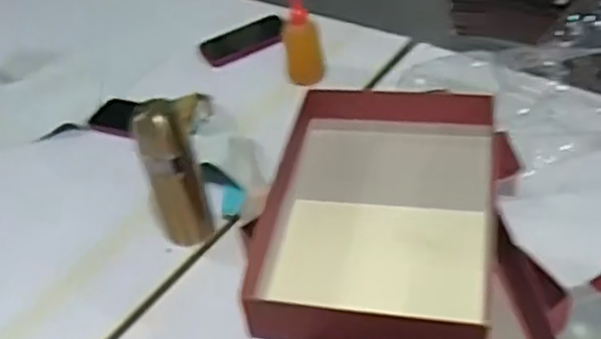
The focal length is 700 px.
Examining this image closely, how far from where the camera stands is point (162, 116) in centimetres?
85.9

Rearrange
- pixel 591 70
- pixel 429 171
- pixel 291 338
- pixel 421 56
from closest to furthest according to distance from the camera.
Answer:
pixel 291 338 < pixel 429 171 < pixel 591 70 < pixel 421 56

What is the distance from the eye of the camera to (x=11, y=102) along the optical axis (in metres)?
1.328

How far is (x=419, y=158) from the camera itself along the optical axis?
78.8cm

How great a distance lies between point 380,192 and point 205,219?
282mm

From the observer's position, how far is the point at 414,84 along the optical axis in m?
1.174

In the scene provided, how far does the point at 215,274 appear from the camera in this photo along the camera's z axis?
901 millimetres

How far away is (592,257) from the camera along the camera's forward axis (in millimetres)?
1013

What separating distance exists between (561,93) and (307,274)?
1.793ft

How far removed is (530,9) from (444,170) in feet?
4.451

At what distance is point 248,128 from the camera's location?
3.656 ft

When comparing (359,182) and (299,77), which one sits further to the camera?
(299,77)

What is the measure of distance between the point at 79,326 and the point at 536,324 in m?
0.613

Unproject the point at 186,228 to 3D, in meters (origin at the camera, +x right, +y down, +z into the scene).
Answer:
(-0.154, 0.080, 0.955)

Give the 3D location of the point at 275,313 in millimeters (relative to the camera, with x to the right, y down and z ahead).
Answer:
(-22, 127, 616)

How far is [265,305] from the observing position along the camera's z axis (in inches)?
24.20

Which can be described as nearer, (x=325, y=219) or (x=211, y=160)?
(x=325, y=219)

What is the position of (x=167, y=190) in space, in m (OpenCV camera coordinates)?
(-0.172, 0.028, 0.916)

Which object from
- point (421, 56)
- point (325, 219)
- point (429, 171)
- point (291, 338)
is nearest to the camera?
point (291, 338)

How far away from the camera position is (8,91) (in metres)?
1.333

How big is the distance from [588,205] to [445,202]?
339 millimetres

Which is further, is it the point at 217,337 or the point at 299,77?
the point at 299,77

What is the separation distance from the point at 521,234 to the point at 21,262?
877 millimetres
